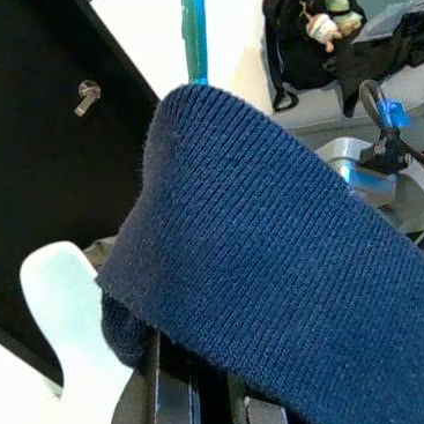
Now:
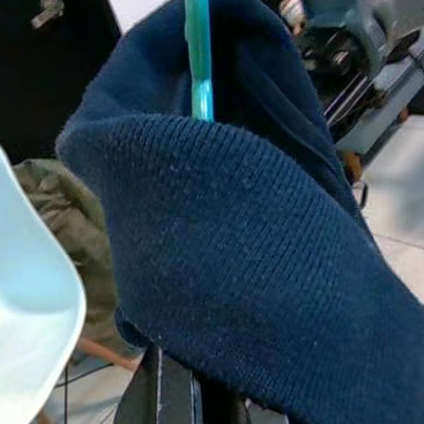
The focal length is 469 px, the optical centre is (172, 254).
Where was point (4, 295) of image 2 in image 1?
[106, 379]
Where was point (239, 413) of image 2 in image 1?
on the gripper
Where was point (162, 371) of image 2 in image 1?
on the gripper
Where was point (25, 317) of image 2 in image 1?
hidden
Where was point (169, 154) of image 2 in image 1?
moved
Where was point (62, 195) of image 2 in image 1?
hidden
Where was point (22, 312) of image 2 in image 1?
hidden
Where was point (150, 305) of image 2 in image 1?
on the gripper
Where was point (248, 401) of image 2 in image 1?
on the gripper
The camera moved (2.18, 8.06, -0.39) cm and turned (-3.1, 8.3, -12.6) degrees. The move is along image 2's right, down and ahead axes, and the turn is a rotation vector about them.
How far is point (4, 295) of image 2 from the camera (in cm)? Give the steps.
Match in image 1: (106, 379)
Lens distortion: small
Without the rotation = (106, 379) rotated by (3.1, -8.3, 12.6) degrees = (13, 331)
Disparity in y = 331 - 295 = 36 px
Pixels from centre = 331 - 254 = 77 px
Depth = (focal length * move down - pixels from centre * move ahead) / disparity = (469 * 8.06 - 77 * (-0.39)) / 36 = (3780.14 - (-30.03)) / 36 = 3810.17 / 36 = 105.8 cm
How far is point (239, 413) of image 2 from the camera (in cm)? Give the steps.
Match in image 1: it moves with the camera, so can't triangulate
Depth by eye: about 6.8 cm
